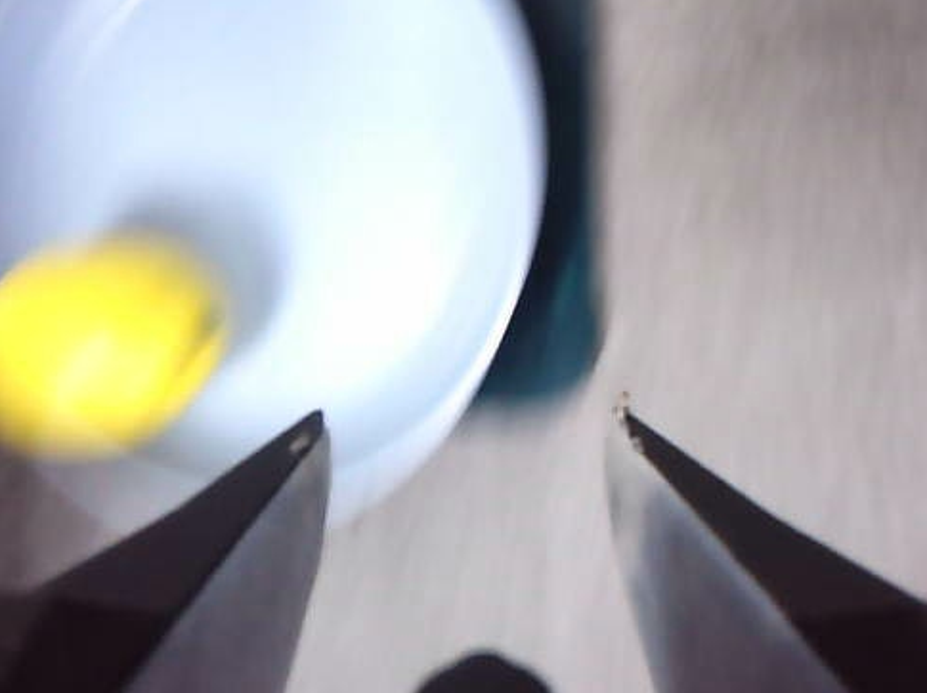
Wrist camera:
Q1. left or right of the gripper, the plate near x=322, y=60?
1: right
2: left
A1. 2: left

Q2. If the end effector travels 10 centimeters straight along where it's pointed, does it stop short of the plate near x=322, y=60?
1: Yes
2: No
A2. 1: Yes

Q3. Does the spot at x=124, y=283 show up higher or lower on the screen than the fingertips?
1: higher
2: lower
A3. 1: higher

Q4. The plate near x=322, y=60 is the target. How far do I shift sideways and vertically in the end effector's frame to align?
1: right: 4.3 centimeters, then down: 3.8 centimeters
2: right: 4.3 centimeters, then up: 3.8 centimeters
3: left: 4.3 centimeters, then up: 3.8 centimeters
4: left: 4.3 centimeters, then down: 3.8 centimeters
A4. 3: left: 4.3 centimeters, then up: 3.8 centimeters

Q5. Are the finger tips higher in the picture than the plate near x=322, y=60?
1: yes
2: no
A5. 2: no

